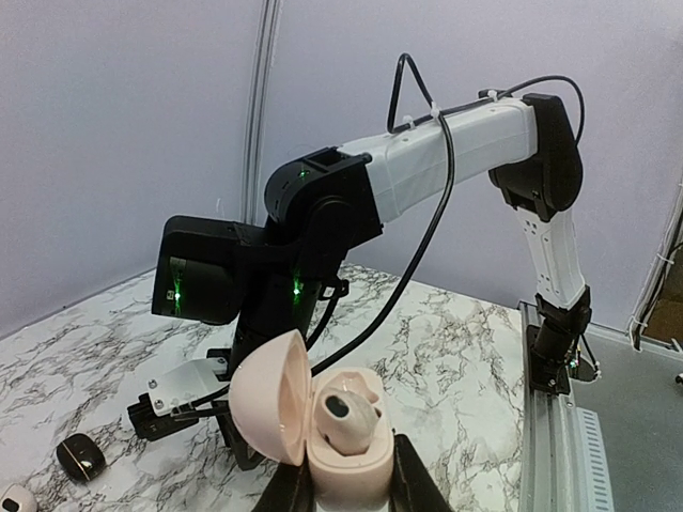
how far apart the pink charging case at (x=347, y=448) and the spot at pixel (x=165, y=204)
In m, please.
0.746 m.
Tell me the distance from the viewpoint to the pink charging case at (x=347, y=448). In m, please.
0.073 m.
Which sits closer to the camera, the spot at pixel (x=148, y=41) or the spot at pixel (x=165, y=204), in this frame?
The spot at pixel (x=148, y=41).
